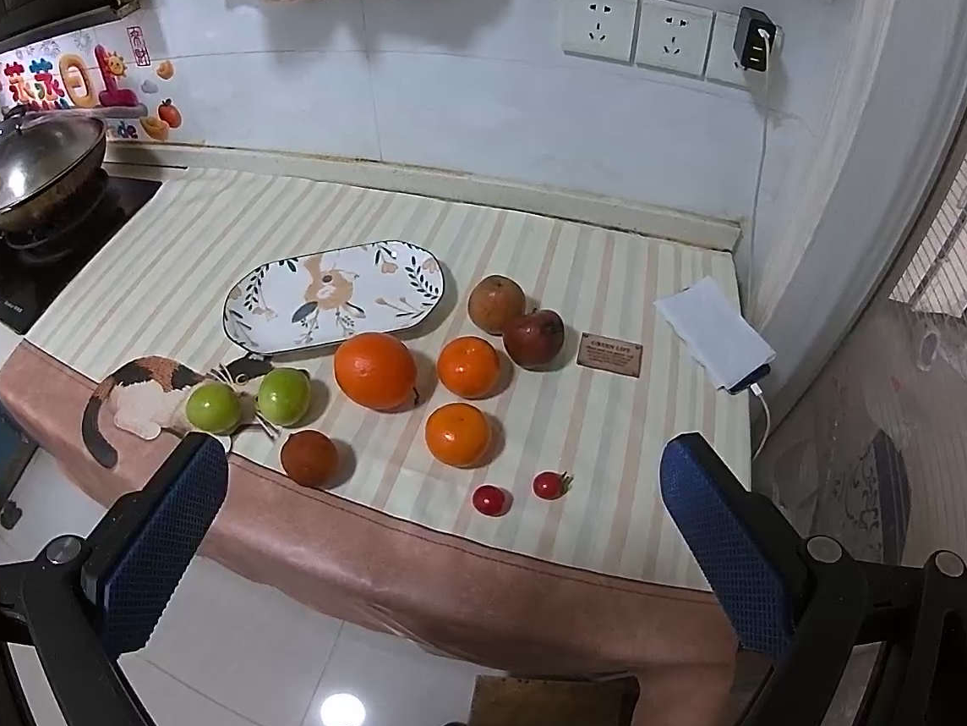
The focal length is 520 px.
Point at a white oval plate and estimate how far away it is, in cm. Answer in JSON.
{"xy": [303, 302], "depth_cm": 65.5}
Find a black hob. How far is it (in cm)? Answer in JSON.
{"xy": [13, 279], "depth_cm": 72.6}
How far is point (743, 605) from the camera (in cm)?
6.9
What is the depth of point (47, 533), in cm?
111.0
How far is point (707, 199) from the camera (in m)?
0.671
